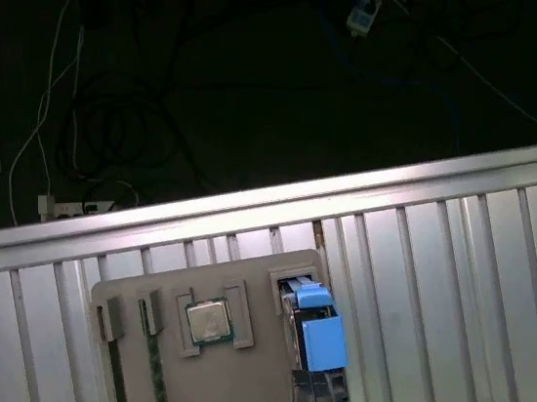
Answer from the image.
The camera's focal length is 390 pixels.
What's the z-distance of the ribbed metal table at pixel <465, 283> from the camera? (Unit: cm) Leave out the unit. 36.3
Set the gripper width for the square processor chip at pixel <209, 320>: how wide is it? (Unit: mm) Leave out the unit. 33
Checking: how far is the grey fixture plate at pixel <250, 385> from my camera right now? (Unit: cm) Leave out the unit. 34.5
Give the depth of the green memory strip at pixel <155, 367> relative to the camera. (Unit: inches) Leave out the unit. 12.9
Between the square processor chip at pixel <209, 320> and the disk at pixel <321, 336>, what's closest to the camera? disk
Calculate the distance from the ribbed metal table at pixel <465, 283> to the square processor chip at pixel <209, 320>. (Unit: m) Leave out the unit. 0.239
